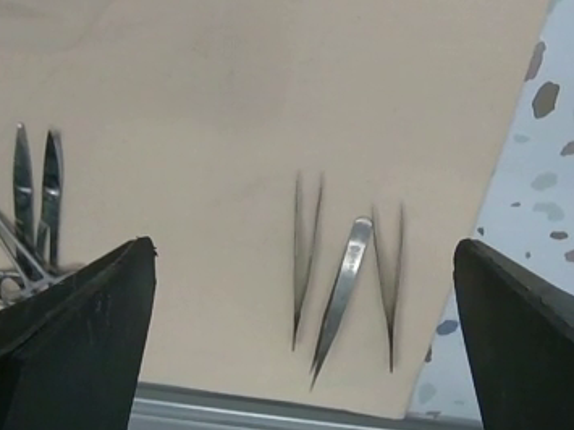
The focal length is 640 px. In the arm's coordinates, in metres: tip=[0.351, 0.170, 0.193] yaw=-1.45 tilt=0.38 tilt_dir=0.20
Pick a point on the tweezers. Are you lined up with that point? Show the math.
Tweezers: at (362, 228)
Where the gripper would land: (318, 38)
Gap right in the picture ~ 0.027 m
Gap up in the picture ~ -0.113 m
Picture right, in the arm's axes = (cos(yaw), sin(yaw)) = (cos(-1.45), sin(-1.45)) = (0.121, -0.993)
Picture up, in the arm's axes = (-sin(yaw), cos(yaw)) = (0.993, 0.121)
Move = gap right * picture right + gap up * picture up = 0.027 * (0.121, -0.993) + (-0.113) * (0.993, 0.121) = (-0.109, -0.040) m
New position = tip + move = (0.351, 0.170) + (-0.109, -0.040) = (0.242, 0.130) m
Distance to move = sqrt((-0.109)**2 + (-0.040)**2) = 0.116 m
Lined up (within 0.02 m)? 0.116 >= 0.02, so no
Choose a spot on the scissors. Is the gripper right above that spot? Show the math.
Scissors: at (7, 288)
Where the gripper would land: (318, 38)
Gap right in the picture ~ -0.194 m
Gap up in the picture ~ -0.164 m
Picture right, in the arm's axes = (cos(yaw), sin(yaw)) = (cos(-1.45), sin(-1.45)) = (0.121, -0.993)
Picture up, in the arm's axes = (-sin(yaw), cos(yaw)) = (0.993, 0.121)
Move = gap right * picture right + gap up * picture up = -0.194 * (0.121, -0.993) + (-0.164) * (0.993, 0.121) = (-0.186, 0.173) m
New position = tip + move = (0.351, 0.170) + (-0.186, 0.173) = (0.165, 0.343) m
Distance to move = sqrt((-0.186)**2 + 0.173**2) = 0.254 m
Lined up (within 0.02 m)? 0.254 >= 0.02, so no
